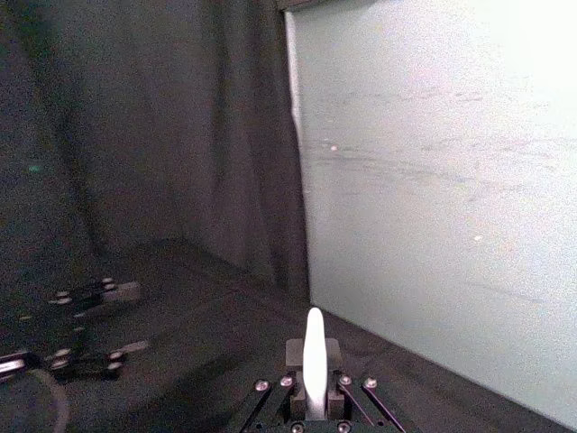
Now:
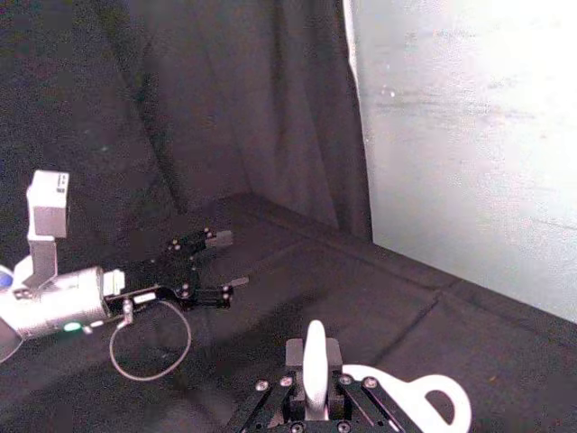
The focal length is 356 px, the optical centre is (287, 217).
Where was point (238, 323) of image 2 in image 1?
[135, 395]
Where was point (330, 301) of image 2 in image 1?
[249, 369]
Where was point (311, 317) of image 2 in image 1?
[224, 388]
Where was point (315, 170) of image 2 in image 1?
[254, 218]
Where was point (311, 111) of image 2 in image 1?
[252, 158]
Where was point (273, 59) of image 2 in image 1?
[215, 103]
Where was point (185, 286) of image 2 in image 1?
[61, 352]
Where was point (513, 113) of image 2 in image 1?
[445, 175]
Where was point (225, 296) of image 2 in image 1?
[114, 365]
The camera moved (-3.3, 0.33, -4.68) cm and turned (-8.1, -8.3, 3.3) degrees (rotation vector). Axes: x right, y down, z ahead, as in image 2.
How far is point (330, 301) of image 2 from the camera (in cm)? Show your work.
In image 1: (249, 369)
Lens distortion: small
Without the rotation = (249, 369) rotated by (8.1, 8.3, -3.3) degrees = (308, 312)
Shift in x = 308 - 330 = -22 px
Pixels from centre = 308 - 287 = 21 px
Depth = (focal length × move right - pixels from centre × move ahead) / shift = (356 × (-3.3) - 21 × (-4.68)) / (-22) = (-1174.8 - (-98.28)) / (-22) = -1076.52 / (-22) = 48.9 cm
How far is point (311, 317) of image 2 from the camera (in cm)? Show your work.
In image 1: (224, 388)
Lens distortion: small
Without the rotation = (224, 388) rotated by (8.1, 8.3, -3.3) degrees = (286, 330)
Shift in x = 286 - 311 = -25 px
Pixels from centre = 286 - 287 = -1 px
Depth = (focal length × move right - pixels from centre × move ahead) / shift = (356 × (-3.3) - (-1) × (-4.68)) / (-25) = (-1174.8 - 4.68) / (-25) = -1179.48 / (-25) = 47.2 cm
